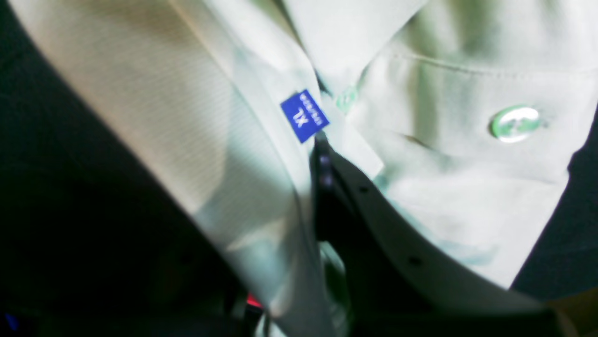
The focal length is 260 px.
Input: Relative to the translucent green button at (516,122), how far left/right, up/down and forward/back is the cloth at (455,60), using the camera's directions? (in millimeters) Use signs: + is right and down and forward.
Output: [-35, -28, -7]
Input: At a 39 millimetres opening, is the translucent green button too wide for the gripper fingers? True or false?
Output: False
